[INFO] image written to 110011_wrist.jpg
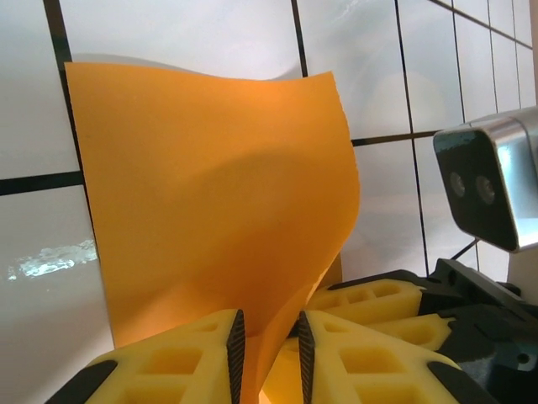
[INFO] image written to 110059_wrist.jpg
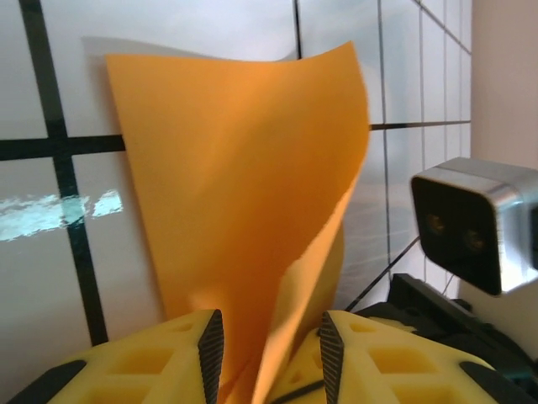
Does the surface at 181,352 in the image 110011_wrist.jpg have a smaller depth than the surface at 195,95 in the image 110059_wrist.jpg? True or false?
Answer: True
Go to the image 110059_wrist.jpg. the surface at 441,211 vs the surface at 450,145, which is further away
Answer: The surface at 450,145
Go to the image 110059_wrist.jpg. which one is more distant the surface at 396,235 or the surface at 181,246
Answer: The surface at 396,235
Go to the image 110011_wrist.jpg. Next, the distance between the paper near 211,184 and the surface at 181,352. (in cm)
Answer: 6.2cm
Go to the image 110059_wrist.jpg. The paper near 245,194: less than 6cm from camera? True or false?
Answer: False
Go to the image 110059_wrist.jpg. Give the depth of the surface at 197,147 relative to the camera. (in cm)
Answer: 9.9cm
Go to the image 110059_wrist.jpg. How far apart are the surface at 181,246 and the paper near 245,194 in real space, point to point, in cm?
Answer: 3.0cm
